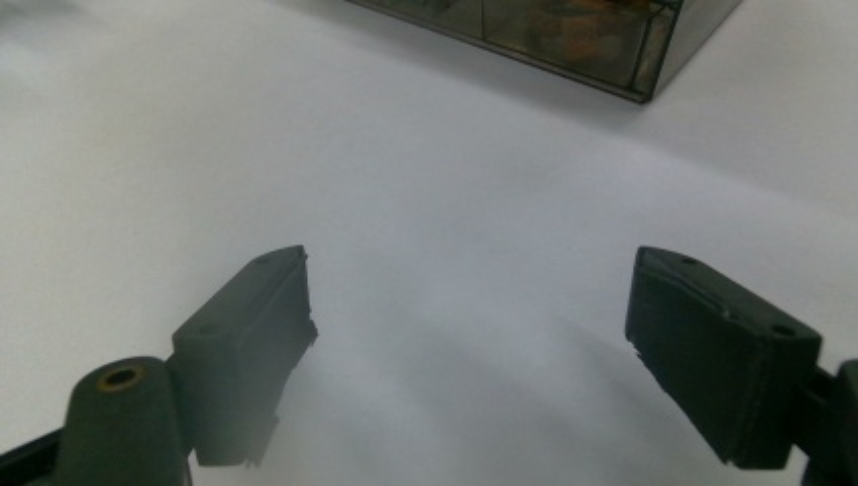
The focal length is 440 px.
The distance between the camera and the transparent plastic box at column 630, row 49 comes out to 0.158 m.
